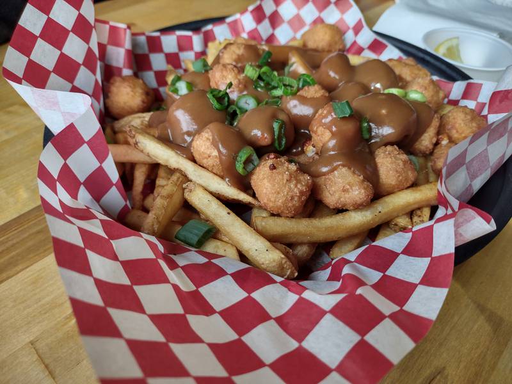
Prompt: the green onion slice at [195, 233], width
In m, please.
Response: I'd estimate 0.012 m.

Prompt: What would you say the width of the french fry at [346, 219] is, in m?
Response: Best guess: 0.010 m.

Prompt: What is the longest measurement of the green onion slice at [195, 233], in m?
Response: Probably 0.018 m.

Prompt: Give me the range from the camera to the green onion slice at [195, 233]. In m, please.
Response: Maybe 0.247 m.

